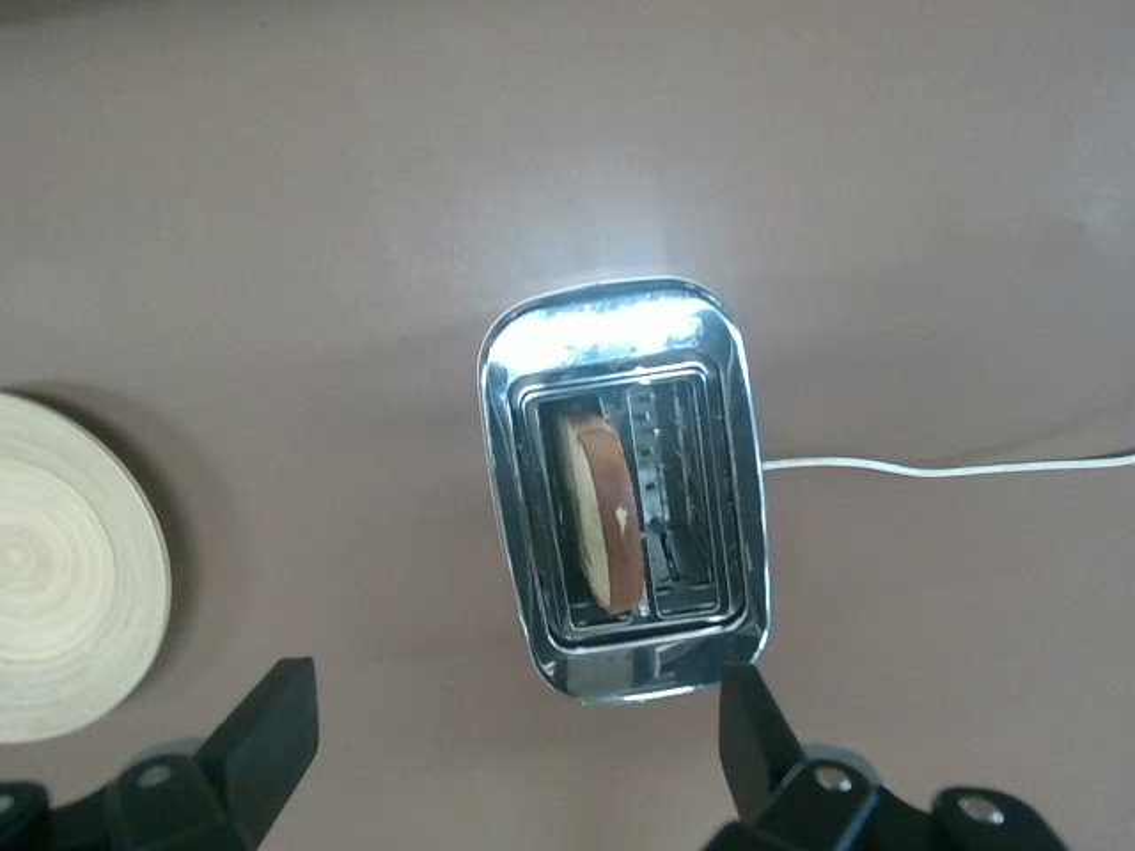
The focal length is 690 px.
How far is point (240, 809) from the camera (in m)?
0.117
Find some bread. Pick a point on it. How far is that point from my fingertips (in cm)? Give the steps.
Where the fingertips would meet: pixel (526, 678), depth ≈ 16.4 cm
Bread: pixel (596, 477), depth ≈ 34.7 cm
Forward = object depth − fingertip depth = 34.7 − 16.4 = 18.3 cm
Right of the fingertips ≈ 2.3 cm
Down from the fingertips ≈ -3.5 cm
Distance = √(forward² + right² + down²) = √(18.3² + 2.3² + (-3.5)²) = 18.8 cm
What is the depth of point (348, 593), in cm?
59.8
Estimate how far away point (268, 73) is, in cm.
52.4
